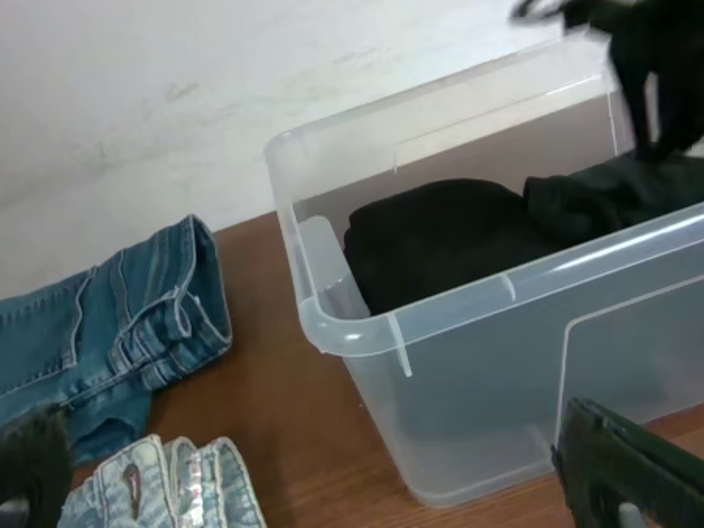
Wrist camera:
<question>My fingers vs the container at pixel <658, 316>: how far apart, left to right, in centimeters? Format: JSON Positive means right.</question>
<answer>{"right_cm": 14.1}</answer>
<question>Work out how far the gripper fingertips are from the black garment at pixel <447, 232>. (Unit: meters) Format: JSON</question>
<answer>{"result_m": 0.300}</answer>
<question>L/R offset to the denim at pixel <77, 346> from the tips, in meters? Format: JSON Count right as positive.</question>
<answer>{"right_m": -0.197}</answer>
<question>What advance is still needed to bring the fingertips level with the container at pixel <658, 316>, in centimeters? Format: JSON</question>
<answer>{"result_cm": 10.4}</answer>
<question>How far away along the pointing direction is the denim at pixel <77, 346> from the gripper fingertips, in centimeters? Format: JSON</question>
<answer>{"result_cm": 26.0}</answer>
